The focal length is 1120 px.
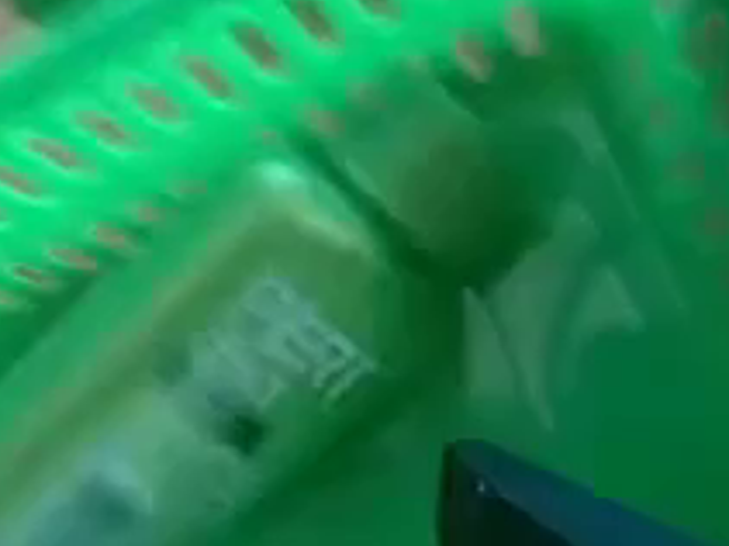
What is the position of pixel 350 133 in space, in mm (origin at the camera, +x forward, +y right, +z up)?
(153, -2, 19)

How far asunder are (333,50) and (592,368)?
0.05 meters

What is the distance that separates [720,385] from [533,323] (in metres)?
0.02

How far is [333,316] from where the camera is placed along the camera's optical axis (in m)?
0.14

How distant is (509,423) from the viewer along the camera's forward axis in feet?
0.51

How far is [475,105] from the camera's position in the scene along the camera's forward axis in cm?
15.5

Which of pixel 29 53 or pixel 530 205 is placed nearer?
pixel 29 53

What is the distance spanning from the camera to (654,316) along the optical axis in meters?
0.15

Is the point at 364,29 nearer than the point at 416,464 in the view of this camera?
Yes

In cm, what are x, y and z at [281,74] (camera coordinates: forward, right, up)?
(13.7, -1.0, 2.4)

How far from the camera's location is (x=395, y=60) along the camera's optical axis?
0.472 ft

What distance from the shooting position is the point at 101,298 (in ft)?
0.53

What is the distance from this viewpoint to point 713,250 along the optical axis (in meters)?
0.14

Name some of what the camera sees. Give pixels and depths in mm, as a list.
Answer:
- green bottle [198, 416]: 142 mm
- green basket [651, 119]: 144 mm

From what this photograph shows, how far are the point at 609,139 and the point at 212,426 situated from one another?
63mm

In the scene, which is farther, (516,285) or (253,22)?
(516,285)

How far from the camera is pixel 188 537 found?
155 mm
